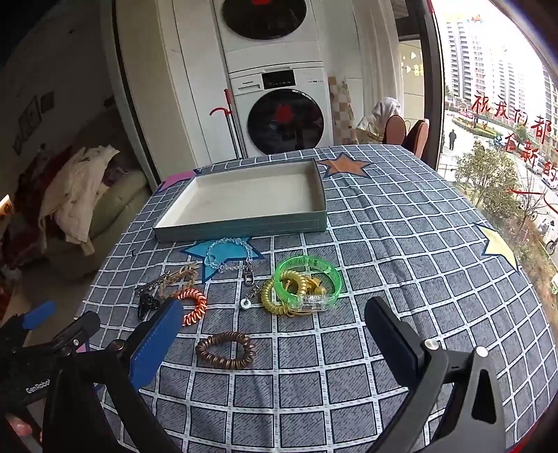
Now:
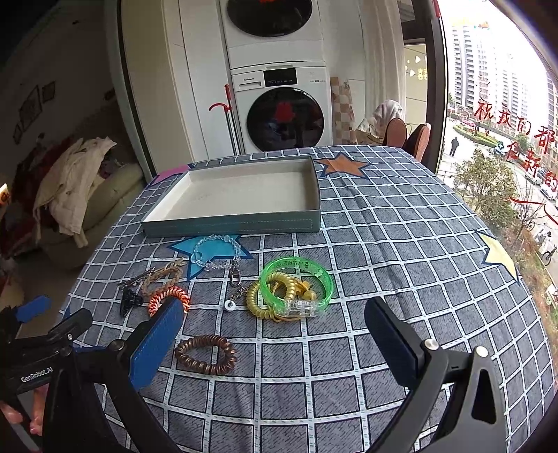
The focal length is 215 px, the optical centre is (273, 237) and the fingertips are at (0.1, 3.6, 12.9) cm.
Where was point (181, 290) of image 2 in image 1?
[197, 291]
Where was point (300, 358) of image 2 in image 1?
[314, 349]
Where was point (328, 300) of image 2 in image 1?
[337, 295]
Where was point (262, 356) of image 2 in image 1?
[278, 349]
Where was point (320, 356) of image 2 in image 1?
[332, 347]
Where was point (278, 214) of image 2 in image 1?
[285, 216]
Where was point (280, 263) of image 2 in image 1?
[291, 262]
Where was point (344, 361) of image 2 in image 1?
[354, 350]
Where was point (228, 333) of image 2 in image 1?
[245, 330]
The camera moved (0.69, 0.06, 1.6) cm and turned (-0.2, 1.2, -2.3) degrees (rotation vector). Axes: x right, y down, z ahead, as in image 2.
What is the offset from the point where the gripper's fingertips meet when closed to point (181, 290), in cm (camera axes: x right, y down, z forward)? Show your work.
In image 1: (197, 291)
Lens distortion: small
Corrected for the turn = (197, 291) rotated by (0.2, -1.2, 2.3) degrees = (190, 287)
Disparity in x = 190 - 181 = 9 px, too small to triangulate
Depth by eye ≈ 22.8 cm
Right of the camera ≈ -10.7 cm
Down from the camera ≈ 6.1 cm
From the fingertips = (right, down, depth) - fingertips = (-10.7, 6.1, 22.8) - (0.1, 3.6, 12.9) = (-10.8, 2.5, 9.9) cm
If I closed now, would that point be between the fingertips? no
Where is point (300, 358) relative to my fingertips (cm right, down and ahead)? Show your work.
In image 1: (314, 349)
Lens distortion: too large to triangulate
Depth by eye ≈ 16.7 cm
Right of the camera ≈ 2.4 cm
Down from the camera ≈ 10.6 cm
From the fingertips = (right, down, depth) - fingertips = (2.4, 10.6, 16.7) - (0.1, 3.6, 12.9) = (2.3, 7.0, 3.8) cm
If I closed now, would that point be between the fingertips? no
